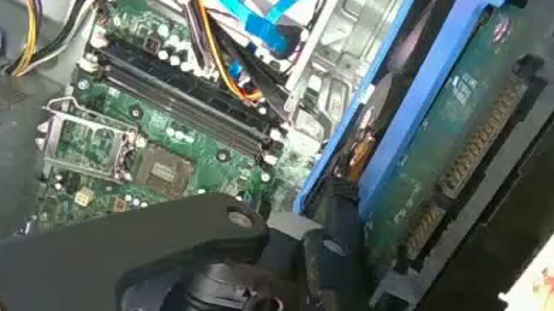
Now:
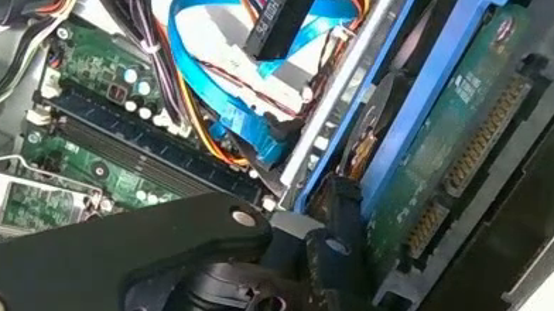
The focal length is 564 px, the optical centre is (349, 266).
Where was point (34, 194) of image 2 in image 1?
[81, 133]
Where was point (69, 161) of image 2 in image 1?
[111, 105]
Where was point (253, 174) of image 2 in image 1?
[262, 111]
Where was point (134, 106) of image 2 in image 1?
[166, 55]
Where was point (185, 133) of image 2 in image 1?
[208, 75]
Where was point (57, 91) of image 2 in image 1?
[104, 42]
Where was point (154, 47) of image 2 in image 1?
out of view
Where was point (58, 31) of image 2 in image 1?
out of view
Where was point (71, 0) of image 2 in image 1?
out of view
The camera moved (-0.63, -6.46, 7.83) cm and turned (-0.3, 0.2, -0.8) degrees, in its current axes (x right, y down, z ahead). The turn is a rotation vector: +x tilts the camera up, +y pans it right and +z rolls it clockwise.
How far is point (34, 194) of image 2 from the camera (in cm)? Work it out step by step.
Match in image 1: (81, 133)
Lens distortion: small
Without the rotation = (81, 133) rotated by (0.3, -0.2, 0.8) degrees = (80, 126)
Disparity in y = 126 - 194 = -68 px
Pixels from centre = 126 - 266 = -140 px
Depth = (focal length * move down - pixels from centre * move ahead) / disparity = (564 * (-6.46) - (-140) * 7.83) / (-68) = (-3643.44 - (-1096.2)) / (-68) = -2547.24 / (-68) = 37.5 cm
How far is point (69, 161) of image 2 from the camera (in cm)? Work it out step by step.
Match in image 1: (111, 105)
Lens distortion: small
Without the rotation = (111, 105) rotated by (0.3, -0.2, 0.8) degrees = (111, 98)
Disparity in y = 98 - 161 = -63 px
Pixels from centre = 98 - 266 = -168 px
Depth = (focal length * move down - pixels from centre * move ahead) / disparity = (564 * (-6.46) - (-168) * 7.83) / (-63) = (-3643.44 - (-1315.44)) / (-63) = -2328 / (-63) = 37.0 cm
